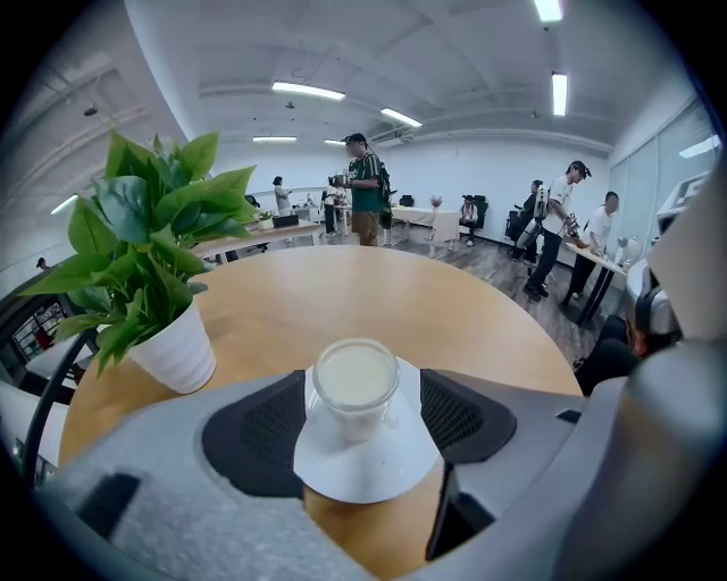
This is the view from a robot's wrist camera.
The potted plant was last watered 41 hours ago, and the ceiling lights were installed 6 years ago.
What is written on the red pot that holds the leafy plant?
The plant's pot is white, not red, and no writing can be seen on it.
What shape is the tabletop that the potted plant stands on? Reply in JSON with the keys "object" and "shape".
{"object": "tabletop", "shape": "round"}
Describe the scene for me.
A gripper is reaching over a wooden table with a leafy green plant on the left and a small glass on a white saucer between its jaws. Behind it is a large white room with a dark wood-look floor and ceiling strip lights. Several people are standing or sitting around other tables in the background.
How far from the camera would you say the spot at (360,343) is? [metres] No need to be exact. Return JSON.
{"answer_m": 0.12}
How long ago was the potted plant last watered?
41 hours ago
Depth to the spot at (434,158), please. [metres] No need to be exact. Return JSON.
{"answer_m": 4.18}
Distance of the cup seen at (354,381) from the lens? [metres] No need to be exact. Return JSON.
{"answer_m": 0.10}
